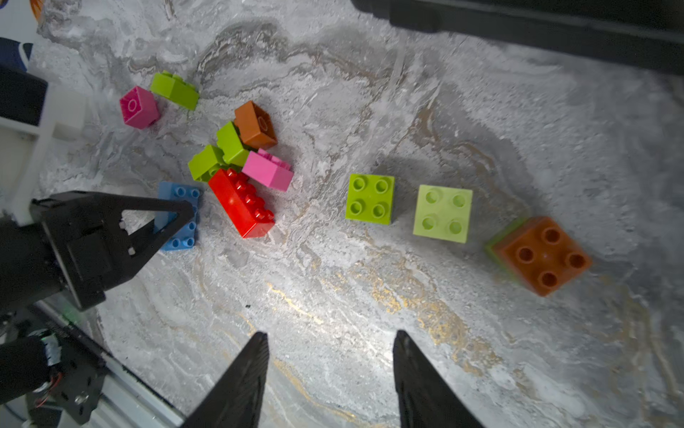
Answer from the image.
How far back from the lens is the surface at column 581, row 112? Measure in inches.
Maybe 7 inches.
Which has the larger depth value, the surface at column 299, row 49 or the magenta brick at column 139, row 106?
The magenta brick at column 139, row 106 is further away.
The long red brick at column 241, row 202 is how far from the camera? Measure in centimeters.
Close to 21 centimeters.
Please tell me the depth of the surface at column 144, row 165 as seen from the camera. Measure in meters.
0.29 meters.
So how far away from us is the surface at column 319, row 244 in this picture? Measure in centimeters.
I'd estimate 22 centimeters.
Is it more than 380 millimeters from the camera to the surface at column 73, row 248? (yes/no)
No
